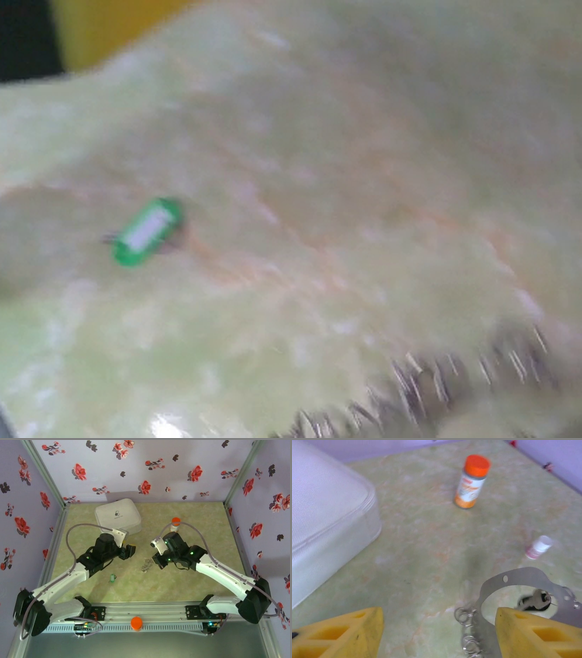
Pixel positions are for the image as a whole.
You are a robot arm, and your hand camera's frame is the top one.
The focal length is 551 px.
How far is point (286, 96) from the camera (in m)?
0.34
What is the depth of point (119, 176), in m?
0.35
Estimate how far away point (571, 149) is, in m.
0.29
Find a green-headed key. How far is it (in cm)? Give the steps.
Pixel: (145, 229)
Edge pixels: (116, 259), (179, 202)
Span in pixels = √((179 - 116)² + (259 - 202)²) = 85 px
Actual span ≈ 5.0 cm
Depth = focal length × actual span / span in pixels = 551 × 5.0 / 85 = 32.4 cm
